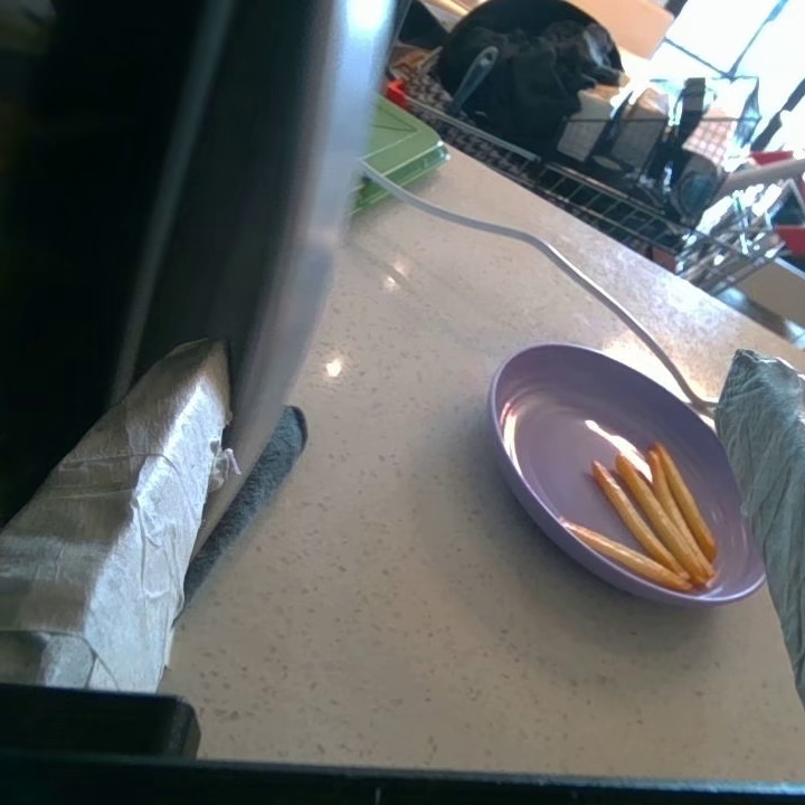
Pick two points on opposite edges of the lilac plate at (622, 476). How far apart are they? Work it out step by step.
Real size ≈ 18.9 cm
Opposite edges: (498, 371), (756, 589)
Apparent size = √((756 - 498)² + (589 - 371)²) = 338 px
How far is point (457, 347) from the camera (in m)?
0.479
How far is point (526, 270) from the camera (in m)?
0.601
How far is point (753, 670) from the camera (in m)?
0.390
